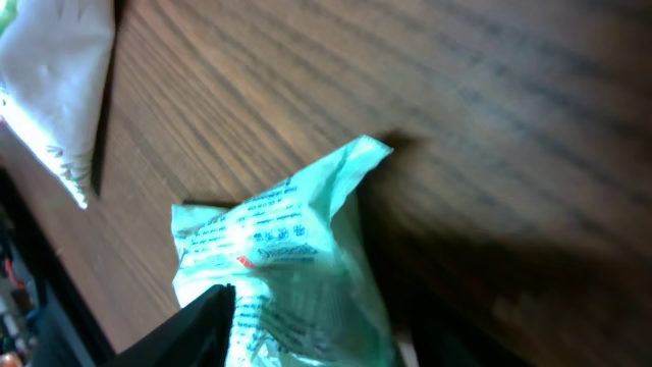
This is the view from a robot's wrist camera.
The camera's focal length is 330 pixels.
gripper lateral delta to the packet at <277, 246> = Left 1.3 cm
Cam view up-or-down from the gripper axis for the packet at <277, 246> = Up
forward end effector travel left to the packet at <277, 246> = 0.8 cm
